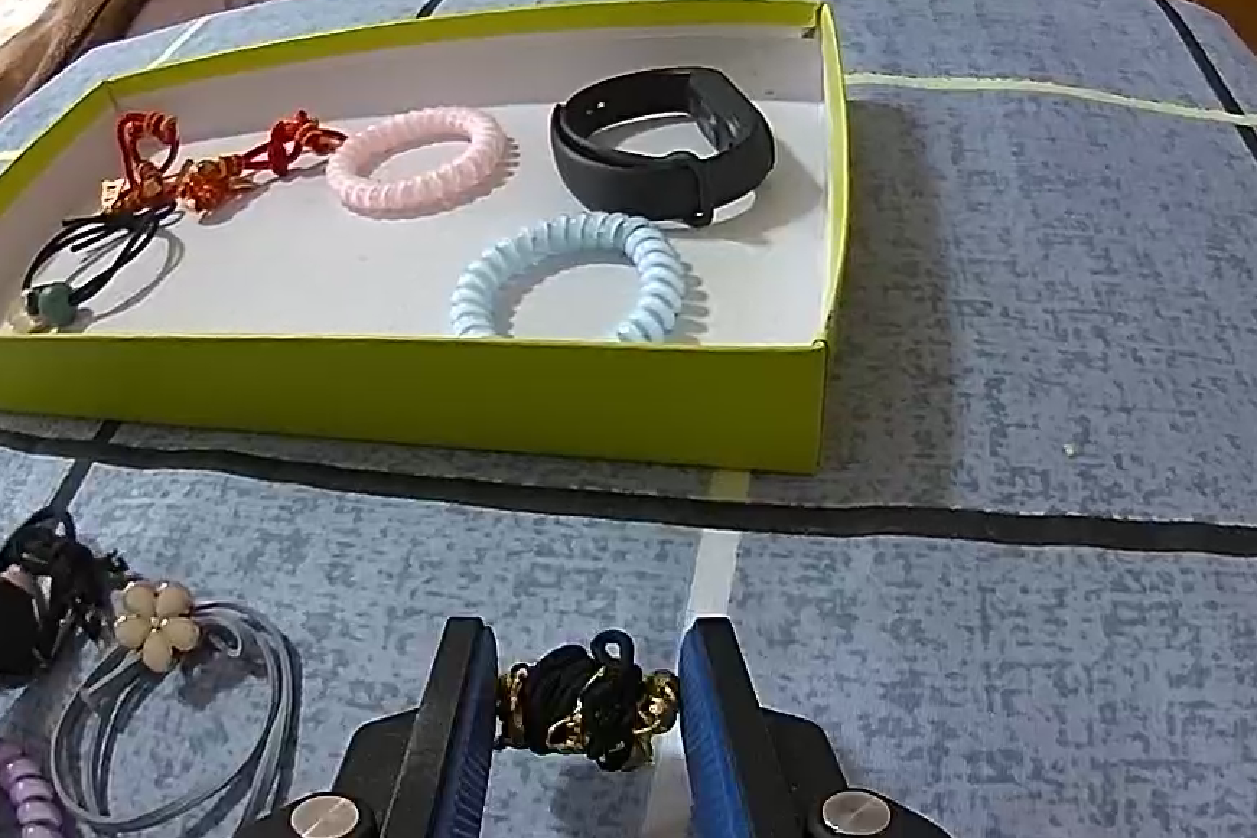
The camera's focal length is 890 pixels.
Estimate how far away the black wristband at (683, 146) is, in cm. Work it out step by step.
Physical size ≈ 5.5 cm
Edges: (554, 151), (773, 143)
Size in pixels = √((773 − 554)² + (151 − 143)²) = 219 px
Distance = focal length × physical size / size in pixels = 890 × 5.5 / 219 = 22.4 cm
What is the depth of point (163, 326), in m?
0.227
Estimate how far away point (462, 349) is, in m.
0.154
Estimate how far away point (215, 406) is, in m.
0.185
